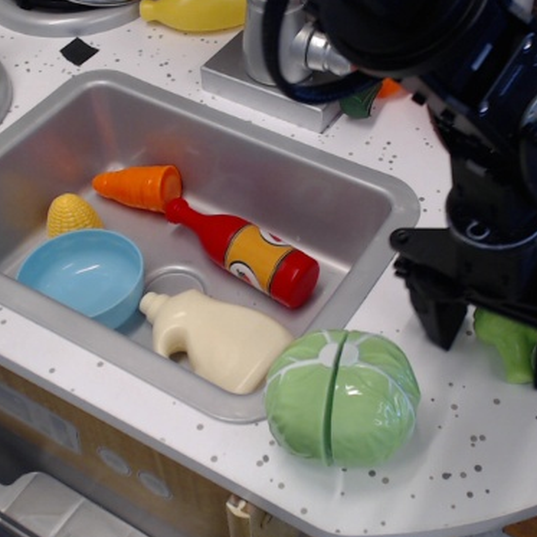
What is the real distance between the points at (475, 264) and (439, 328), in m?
0.070
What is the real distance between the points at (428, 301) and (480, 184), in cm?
9.5
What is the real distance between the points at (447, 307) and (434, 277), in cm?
2.7
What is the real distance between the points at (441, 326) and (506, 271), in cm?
7.8
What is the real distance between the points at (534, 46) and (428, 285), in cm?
16.4
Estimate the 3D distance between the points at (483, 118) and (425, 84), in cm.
2.7
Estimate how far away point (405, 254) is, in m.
0.395
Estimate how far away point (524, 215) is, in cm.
32.9
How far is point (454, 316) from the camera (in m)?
0.438
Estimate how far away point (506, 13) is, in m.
0.249
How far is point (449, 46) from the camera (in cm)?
21.6
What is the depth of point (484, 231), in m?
0.337
